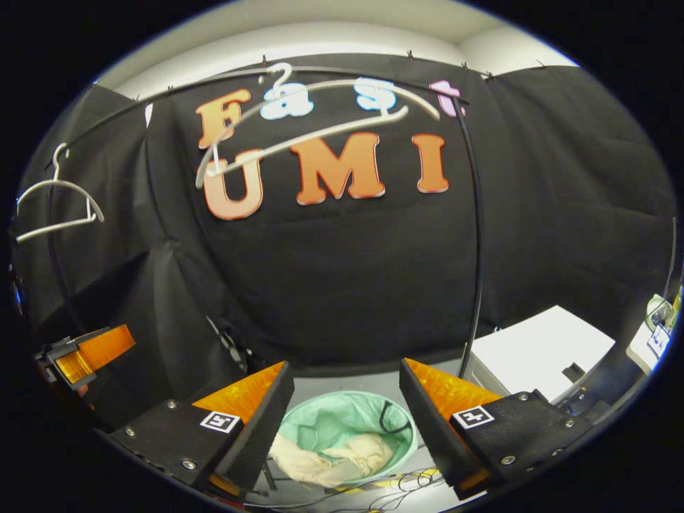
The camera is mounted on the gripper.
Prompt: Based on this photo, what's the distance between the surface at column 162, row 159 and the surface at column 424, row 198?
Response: About 128.0 cm apart.

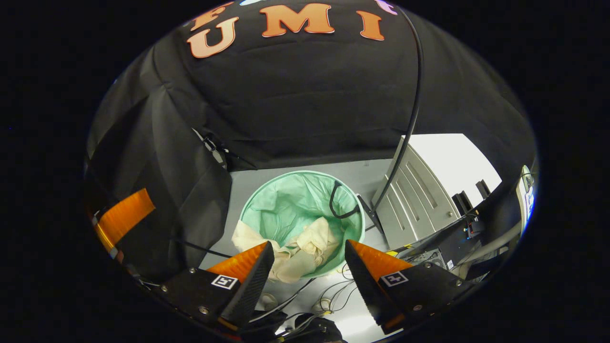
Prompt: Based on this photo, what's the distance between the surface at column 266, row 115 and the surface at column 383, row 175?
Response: About 79.8 cm apart.

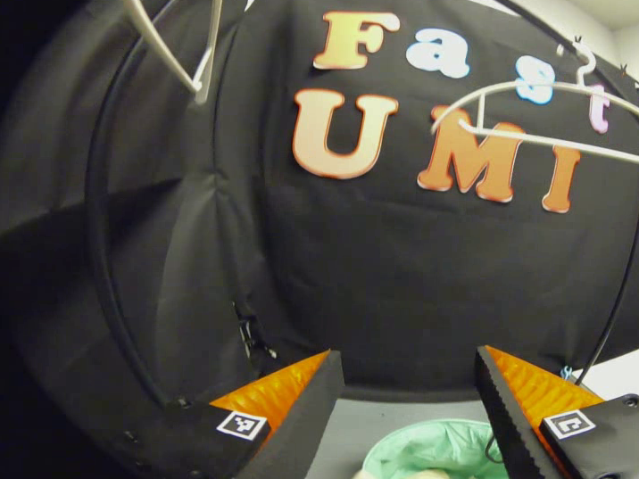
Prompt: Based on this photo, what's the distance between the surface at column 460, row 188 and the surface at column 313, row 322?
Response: About 63.9 cm apart.

